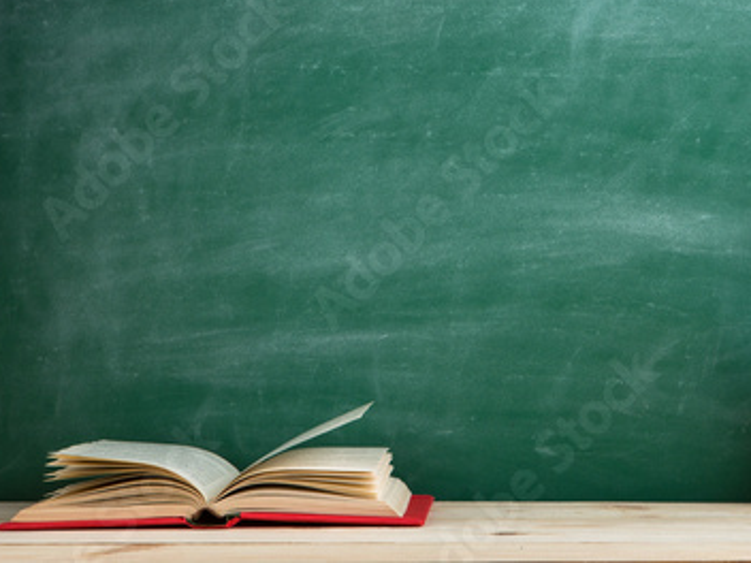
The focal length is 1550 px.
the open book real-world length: 32.1 centimetres
